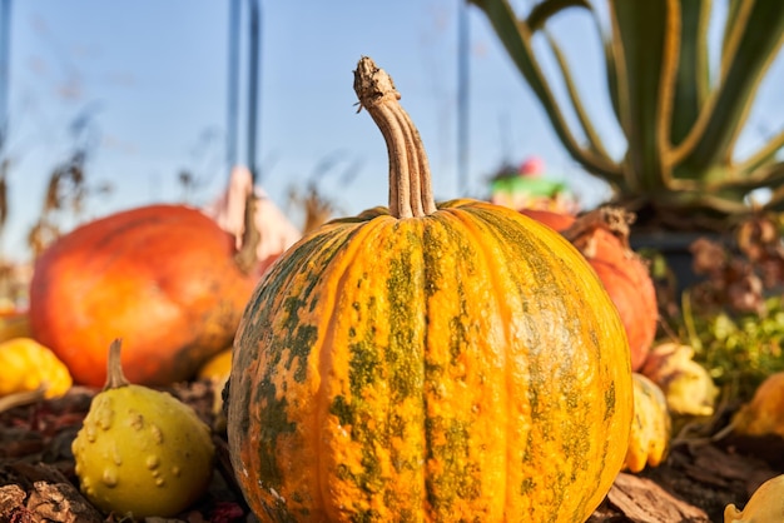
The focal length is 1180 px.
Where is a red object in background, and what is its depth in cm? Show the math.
Position in the image: (139, 293)
Opposite edges: (29, 313), (257, 275)
Apparent size = sqrt((257 - 29)**2 + (313 - 275)**2) = 231 px
Real size ~ 23.1 cm
Distance = focal length * real size / apparent size = 1180 * 23.1 / 231 = 118.0 cm
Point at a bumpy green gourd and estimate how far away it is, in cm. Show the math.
Position in the image: (142, 449)
Opposite edges: (109, 354), (182, 509)
Apparent size = sqrt((182 - 109)**2 + (509 - 354)**2) = 171 px
Real size ~ 11.3 cm
Distance = focal length * real size / apparent size = 1180 * 11.3 / 171 = 78.0 cm
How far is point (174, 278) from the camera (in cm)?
117.9
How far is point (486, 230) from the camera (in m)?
0.707
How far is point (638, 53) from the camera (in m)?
1.361
